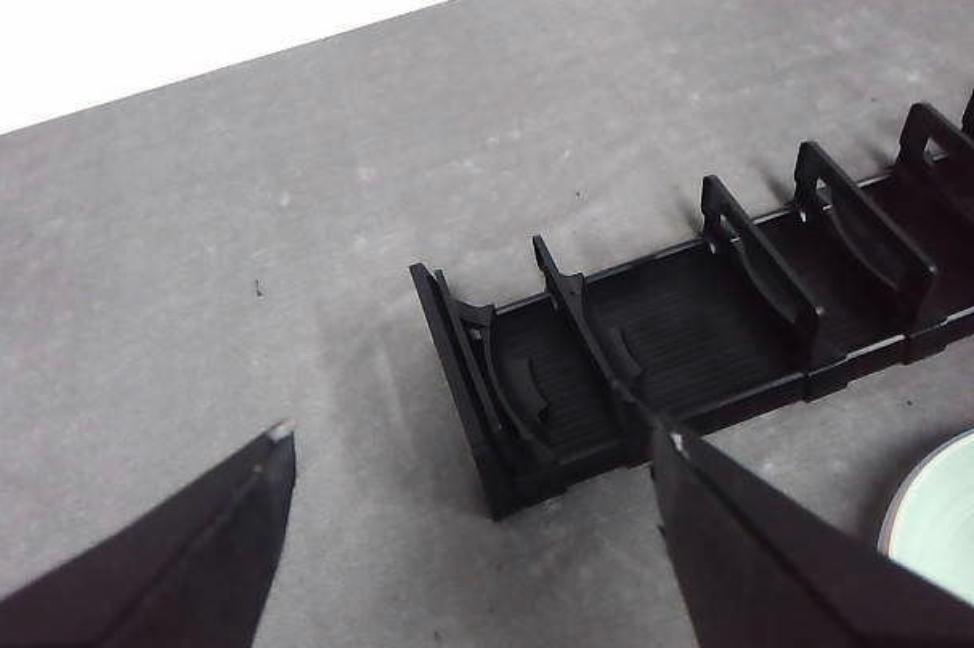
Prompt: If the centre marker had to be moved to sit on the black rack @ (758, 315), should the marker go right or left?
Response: right

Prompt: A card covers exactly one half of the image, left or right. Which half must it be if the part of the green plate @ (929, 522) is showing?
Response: left

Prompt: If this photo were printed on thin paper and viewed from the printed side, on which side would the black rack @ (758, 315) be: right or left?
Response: right

